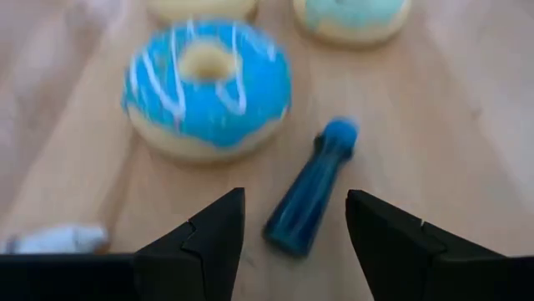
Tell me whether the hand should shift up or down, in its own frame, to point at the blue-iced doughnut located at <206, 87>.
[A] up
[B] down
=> A
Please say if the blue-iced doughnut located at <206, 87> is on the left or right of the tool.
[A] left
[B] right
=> A
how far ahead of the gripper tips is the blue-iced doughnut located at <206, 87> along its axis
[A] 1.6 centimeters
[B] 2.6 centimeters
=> B
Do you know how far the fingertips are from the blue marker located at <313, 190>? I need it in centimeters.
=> 0.8 centimeters
